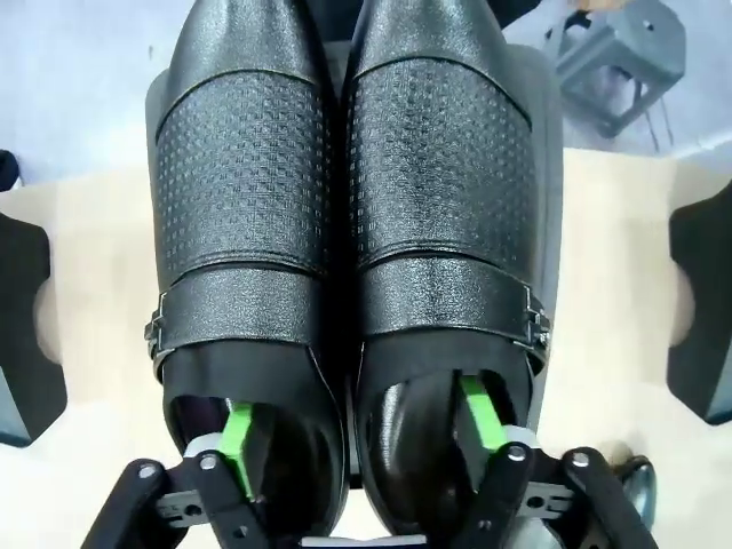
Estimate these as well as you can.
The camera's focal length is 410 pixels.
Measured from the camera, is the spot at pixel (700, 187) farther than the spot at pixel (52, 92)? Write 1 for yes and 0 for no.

0

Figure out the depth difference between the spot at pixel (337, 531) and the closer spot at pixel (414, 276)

7.4 inches

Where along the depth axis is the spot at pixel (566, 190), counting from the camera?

11.8 inches

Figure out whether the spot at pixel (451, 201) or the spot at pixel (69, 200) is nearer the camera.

the spot at pixel (451, 201)

